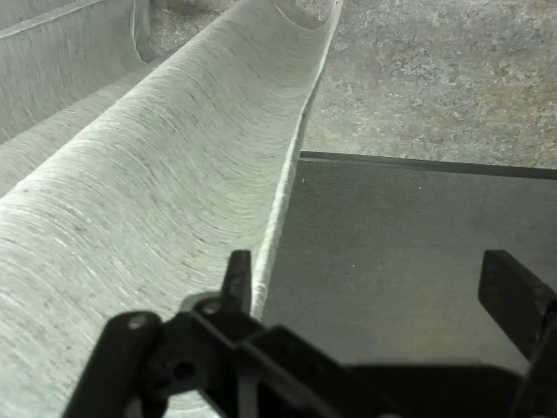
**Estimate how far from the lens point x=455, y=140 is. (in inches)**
53.4 in

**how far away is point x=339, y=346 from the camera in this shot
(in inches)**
84.1 in

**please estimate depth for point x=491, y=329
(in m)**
1.879 m

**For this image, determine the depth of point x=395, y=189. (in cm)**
150.2 cm

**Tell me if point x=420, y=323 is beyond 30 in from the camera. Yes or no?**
Yes

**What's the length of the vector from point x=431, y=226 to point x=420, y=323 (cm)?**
59.0 cm

